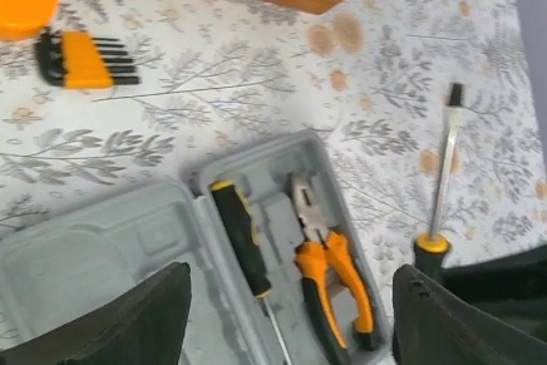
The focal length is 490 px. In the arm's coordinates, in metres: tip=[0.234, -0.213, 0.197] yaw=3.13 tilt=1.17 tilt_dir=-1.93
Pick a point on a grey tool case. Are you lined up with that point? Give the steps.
Grey tool case: pixel (65, 266)
Spot straight below the gripper: (98, 284)
Error right in the image ≈ -0.020 m
Error up in the image ≈ 0.010 m
Image right, in the arm's axes = (cos(yaw), sin(yaw)) = (cos(3.13), sin(3.13)) = (-1.000, 0.012)
Image up, in the arm's axes = (-sin(yaw), cos(yaw)) = (-0.012, -1.000)
Move = error right * image right + error up * image up = -0.020 * (-1.000, 0.012) + 0.010 * (-0.012, -1.000) = (0.020, -0.010) m
New position = tip + move = (0.234, -0.213) + (0.020, -0.010) = (0.254, -0.223) m
Length of the move = sqrt(0.020^2 + (-0.010)^2) = 0.022 m
Lined up (within 0.02 m)? 0.022 >= 0.02, so no
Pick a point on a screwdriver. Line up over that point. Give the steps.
Screwdriver: pixel (232, 206)
Spot straight below the gripper: (98, 284)
Error right in the image ≈ 0.076 m
Error up in the image ≈ 0.053 m
Image right, in the arm's axes = (cos(yaw), sin(yaw)) = (cos(3.13), sin(3.13)) = (-1.000, 0.012)
Image up, in the arm's axes = (-sin(yaw), cos(yaw)) = (-0.012, -1.000)
Move = error right * image right + error up * image up = 0.076 * (-1.000, 0.012) + 0.053 * (-0.012, -1.000) = (-0.077, -0.052) m
New position = tip + move = (0.234, -0.213) + (-0.077, -0.052) = (0.157, -0.265) m
Length of the move = sqrt((-0.077)^2 + (-0.052)^2) = 0.093 m
Lined up already (within 0.02 m)? 0.093 >= 0.02, so no
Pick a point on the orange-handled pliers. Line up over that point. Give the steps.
Orange-handled pliers: pixel (325, 250)
Spot straight below the gripper: (98, 284)
Error right in the image ≈ 0.168 m
Error up in the image ≈ 0.029 m
Image right, in the arm's axes = (cos(yaw), sin(yaw)) = (cos(3.13), sin(3.13)) = (-1.000, 0.012)
Image up, in the arm's axes = (-sin(yaw), cos(yaw)) = (-0.012, -1.000)
Move = error right * image right + error up * image up = 0.168 * (-1.000, 0.012) + 0.029 * (-0.012, -1.000) = (-0.168, -0.027) m
New position = tip + move = (0.234, -0.213) + (-0.168, -0.027) = (0.066, -0.240) m
Length of the move = sqrt((-0.168)^2 + (-0.027)^2) = 0.170 m
Lined up already (within 0.02 m)? 0.170 >= 0.02, so no
